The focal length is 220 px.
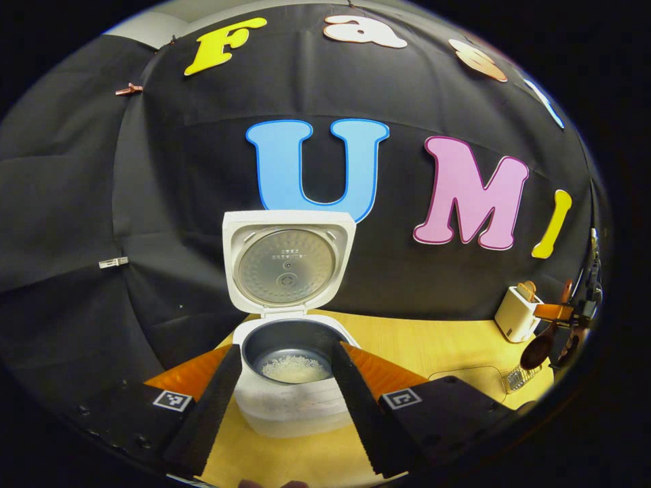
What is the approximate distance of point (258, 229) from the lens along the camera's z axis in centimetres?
33.6

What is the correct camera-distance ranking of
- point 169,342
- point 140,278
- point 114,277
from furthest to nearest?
point 169,342, point 140,278, point 114,277

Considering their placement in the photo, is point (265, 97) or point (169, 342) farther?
point (169, 342)

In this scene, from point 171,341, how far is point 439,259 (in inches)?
36.33

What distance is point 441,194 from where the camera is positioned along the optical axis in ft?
1.413

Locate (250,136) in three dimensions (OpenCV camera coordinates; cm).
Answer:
(-15.9, -28.3, 42.1)

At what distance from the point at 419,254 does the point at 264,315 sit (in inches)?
15.82

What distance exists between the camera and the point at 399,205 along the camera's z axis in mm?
463

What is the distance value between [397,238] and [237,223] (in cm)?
36.3

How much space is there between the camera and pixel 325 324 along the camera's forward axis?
41.3cm

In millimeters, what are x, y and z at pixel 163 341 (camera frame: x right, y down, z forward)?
(-557, 403, 543)

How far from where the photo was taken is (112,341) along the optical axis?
14.21 inches

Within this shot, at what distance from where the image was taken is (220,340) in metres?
0.723

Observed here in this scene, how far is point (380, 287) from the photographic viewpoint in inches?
23.25

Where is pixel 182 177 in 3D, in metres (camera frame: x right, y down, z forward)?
(-0.391, -0.218, 0.487)

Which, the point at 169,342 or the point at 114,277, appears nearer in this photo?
the point at 114,277

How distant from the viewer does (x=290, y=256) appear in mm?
381

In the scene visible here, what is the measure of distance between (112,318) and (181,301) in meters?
0.267

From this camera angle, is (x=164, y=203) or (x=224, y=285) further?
(x=224, y=285)

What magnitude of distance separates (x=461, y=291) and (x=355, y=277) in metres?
0.348

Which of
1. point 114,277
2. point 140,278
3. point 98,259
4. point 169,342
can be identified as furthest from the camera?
point 169,342

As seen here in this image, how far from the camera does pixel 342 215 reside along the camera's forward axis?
0.393 metres

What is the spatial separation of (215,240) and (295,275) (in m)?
0.318
